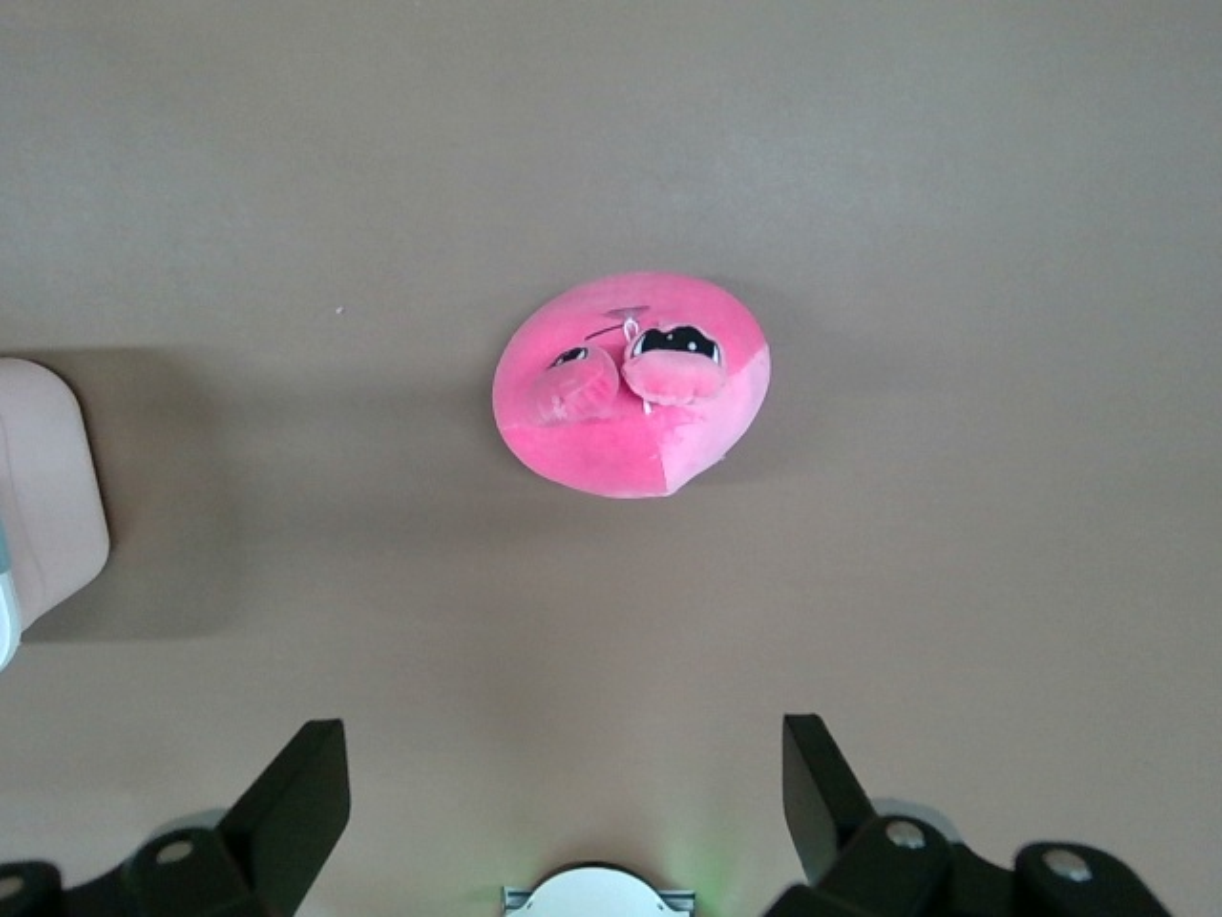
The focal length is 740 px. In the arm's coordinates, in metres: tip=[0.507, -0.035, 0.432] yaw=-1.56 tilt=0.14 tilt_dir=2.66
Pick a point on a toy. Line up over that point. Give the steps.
Toy: pixel (638, 411)
Where the gripper would land: (623, 446)
Gap right in the picture ≈ 0.009 m
Gap up in the picture ≈ 0.022 m
Picture right, in the arm's axes = (cos(yaw), sin(yaw)) = (cos(-1.56), sin(-1.56)) = (0.011, -1.000)
Picture up, in the arm's axes = (-sin(yaw), cos(yaw)) = (1.000, 0.011)
Move = gap right × picture right + gap up × picture up = 0.009 × (0.011, -1.000) + 0.022 × (1.000, 0.011) = (0.022, -0.009) m
Goal = tip + move = (0.507, -0.035) + (0.022, -0.009) = (0.529, -0.044) m
Length of the move = √(0.022² + (-0.009)²) = 0.024 m
Lined up before the move (within 0.02 m)? 0.024 ≥ 0.02, so no
